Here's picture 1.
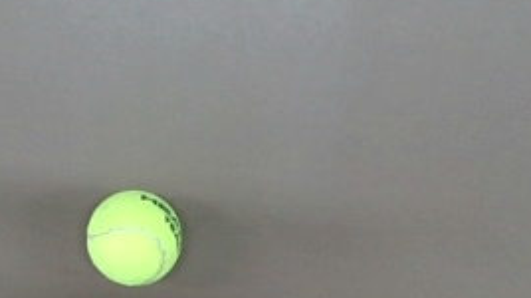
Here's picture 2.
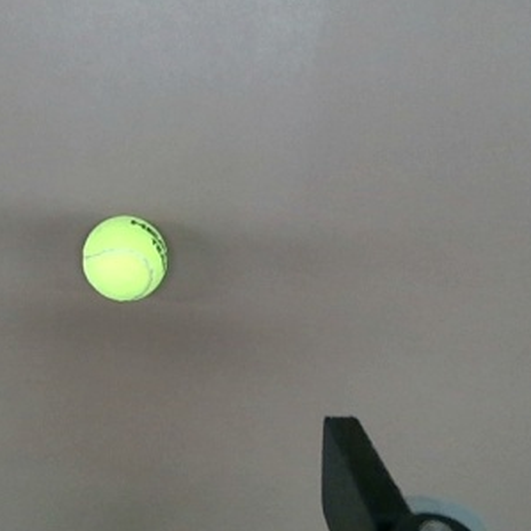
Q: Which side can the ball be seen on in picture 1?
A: left
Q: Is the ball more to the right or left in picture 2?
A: left
